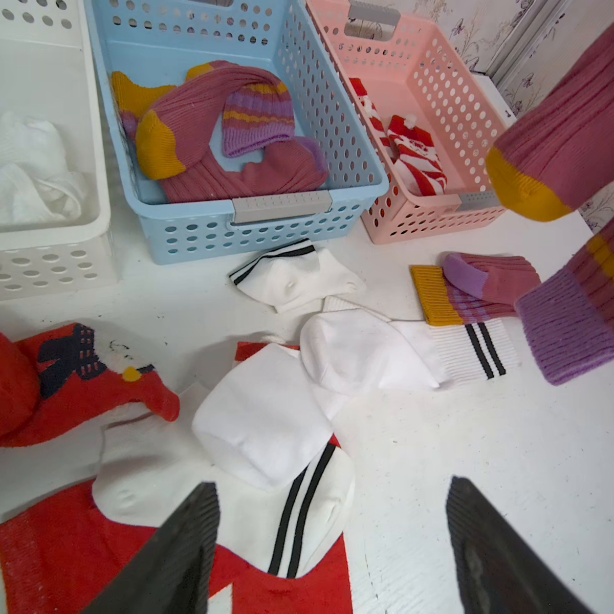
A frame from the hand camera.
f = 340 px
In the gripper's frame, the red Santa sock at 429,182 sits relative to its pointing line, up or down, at 2.6 cm up.
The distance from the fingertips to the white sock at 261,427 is 15.4 cm.
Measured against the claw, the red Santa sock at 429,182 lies right.
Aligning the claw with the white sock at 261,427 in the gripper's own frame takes 5.1 cm left and 9.1 cm down.
